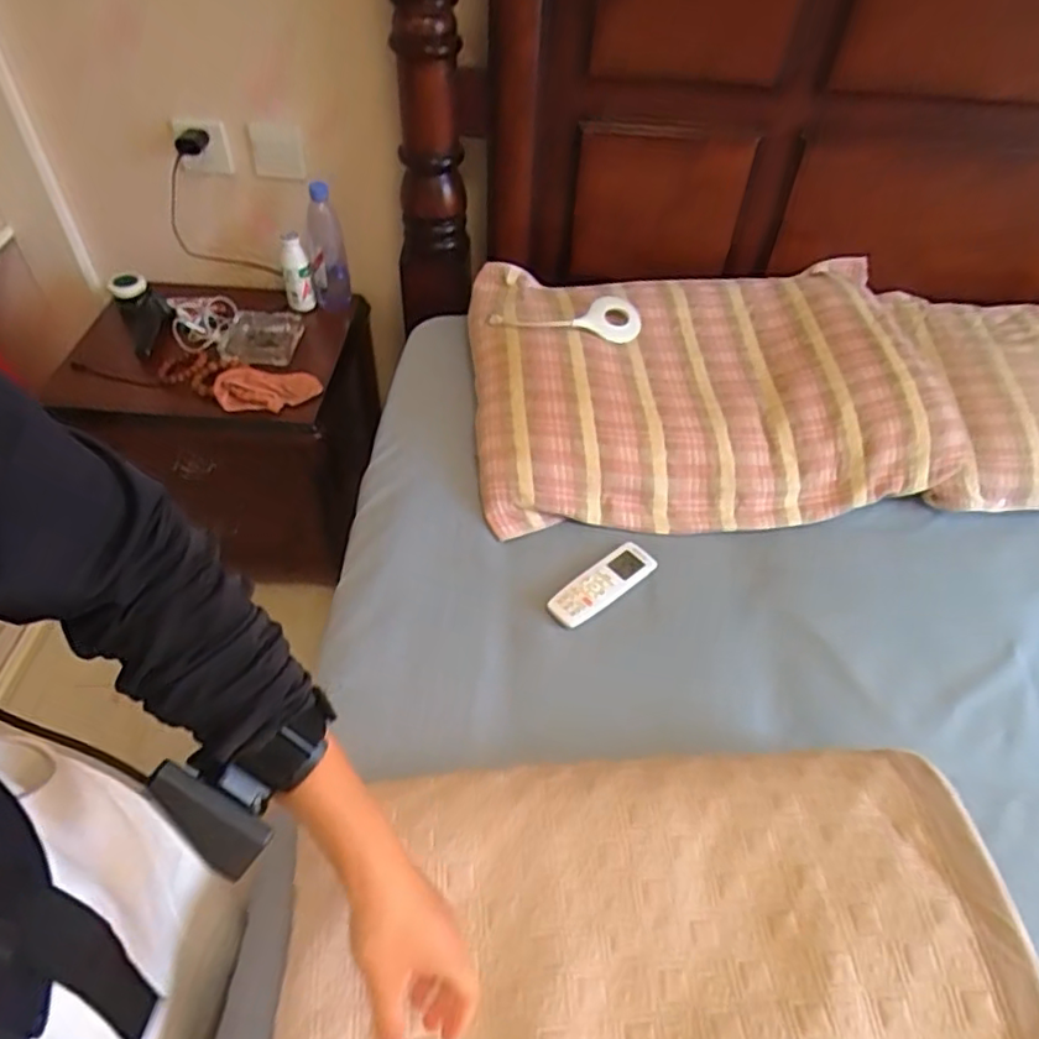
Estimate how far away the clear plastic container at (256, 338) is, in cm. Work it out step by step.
Endpoints: (221, 339), (301, 338)
Real size ≈ 14.1 cm
Size in the image = √((301 - 221)² + (339 - 338)²) = 80 px
Focal length ≈ 740 px
Distance = focal length × real size / size in the image = 740 × 14.1 / 80 = 130.4 cm
